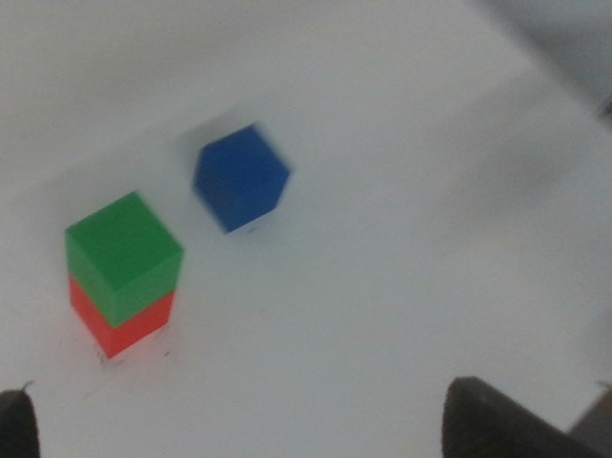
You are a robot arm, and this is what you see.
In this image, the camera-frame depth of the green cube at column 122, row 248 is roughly 37.1 centimeters.
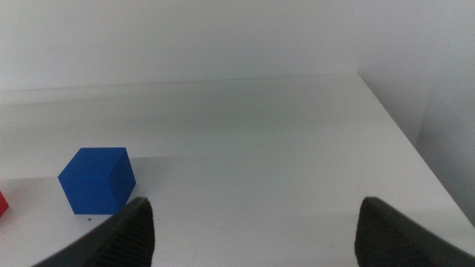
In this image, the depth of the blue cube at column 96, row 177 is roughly 31.5 centimeters.
